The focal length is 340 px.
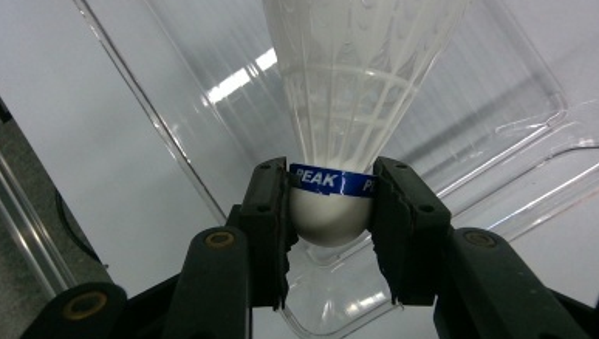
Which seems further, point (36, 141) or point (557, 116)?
point (36, 141)

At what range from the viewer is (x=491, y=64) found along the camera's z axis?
0.556ft

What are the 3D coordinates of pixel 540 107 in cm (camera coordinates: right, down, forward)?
(12.1, -3.1, 16.8)

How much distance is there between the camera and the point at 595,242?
168mm

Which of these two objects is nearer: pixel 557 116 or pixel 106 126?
pixel 557 116

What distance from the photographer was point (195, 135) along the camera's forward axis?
0.607 ft

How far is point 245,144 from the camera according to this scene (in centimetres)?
18.3

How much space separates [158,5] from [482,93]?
0.585 ft

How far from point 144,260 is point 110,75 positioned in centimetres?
10.7

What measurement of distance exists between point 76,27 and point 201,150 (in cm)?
10.1

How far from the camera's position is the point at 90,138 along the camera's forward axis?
0.625ft

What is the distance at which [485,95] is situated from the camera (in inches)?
6.70

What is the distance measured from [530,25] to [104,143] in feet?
0.77

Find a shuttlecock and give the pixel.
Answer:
(350, 89)

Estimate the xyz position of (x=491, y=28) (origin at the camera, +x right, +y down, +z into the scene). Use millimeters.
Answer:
(96, -71, 169)

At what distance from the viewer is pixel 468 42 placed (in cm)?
17.0

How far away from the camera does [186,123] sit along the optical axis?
18.5 centimetres
